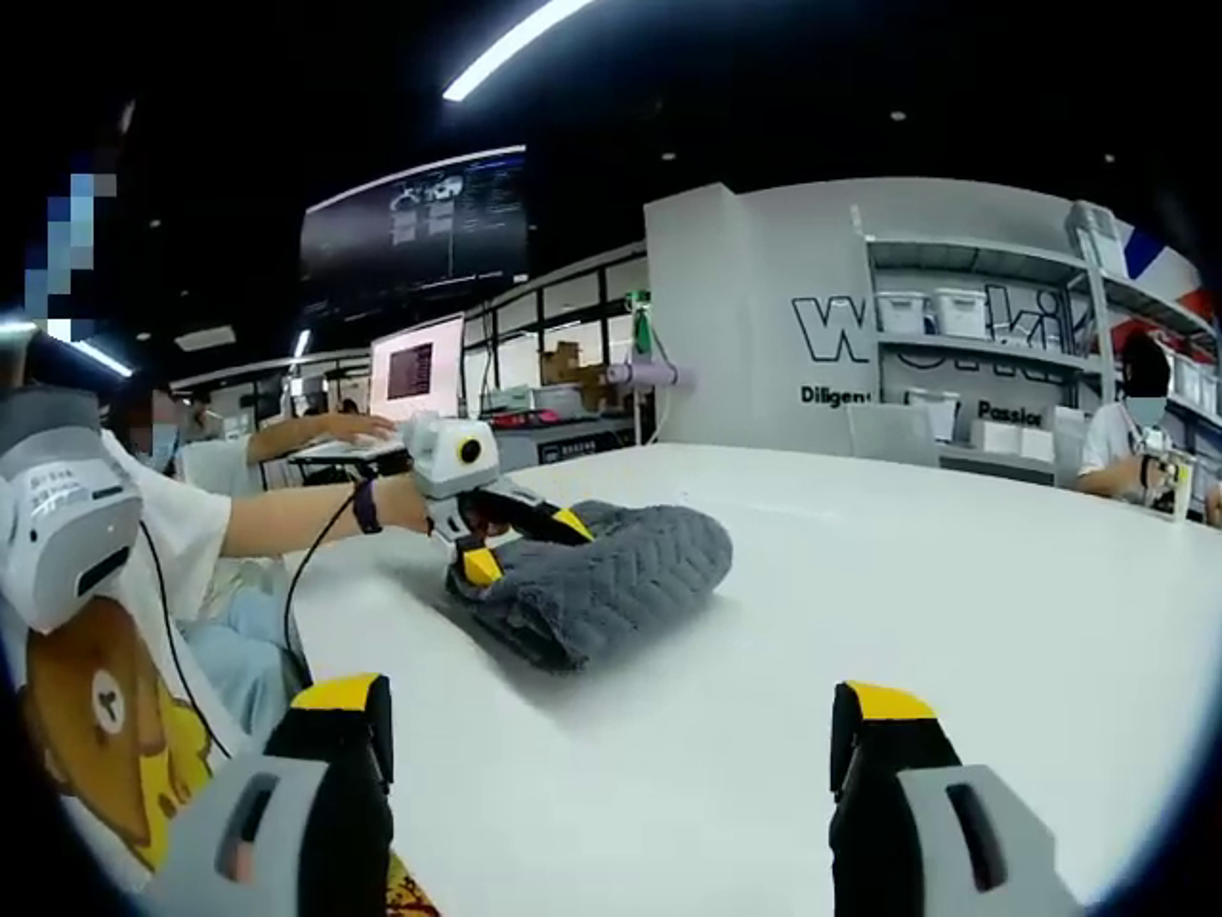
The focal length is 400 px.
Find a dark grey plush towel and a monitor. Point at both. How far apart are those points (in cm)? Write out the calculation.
Dark grey plush towel: pixel (566, 606), depth ≈ 23.0 cm
Monitor: pixel (413, 377), depth ≈ 77.7 cm
Difference in the image plane ≈ 51.5 cm
Depth difference = 77.7 - 23.0 = 54.7 cm
Total distance = √(difference in the image plane² + depth difference²) = √(51.5² + 54.7²) = 75.1 cm
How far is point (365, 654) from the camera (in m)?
0.23
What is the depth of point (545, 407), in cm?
278.7
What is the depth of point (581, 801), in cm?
13.6
